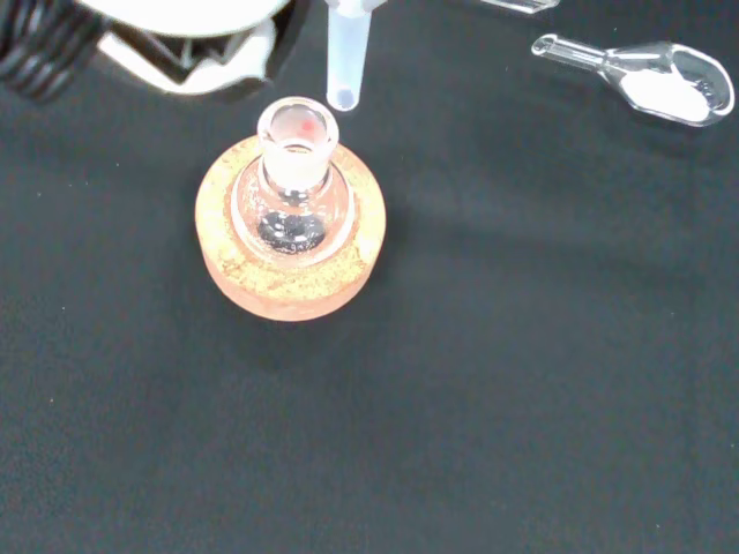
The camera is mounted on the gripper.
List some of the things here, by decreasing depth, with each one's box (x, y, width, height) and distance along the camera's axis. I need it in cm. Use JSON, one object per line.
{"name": "white powder", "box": [620, 70, 90, 52], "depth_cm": 36.6}
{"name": "glass weighing funnel", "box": [532, 33, 202, 94], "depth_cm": 36.3}
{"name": "clear glass flask", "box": [231, 97, 123, 170], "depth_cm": 26.4}

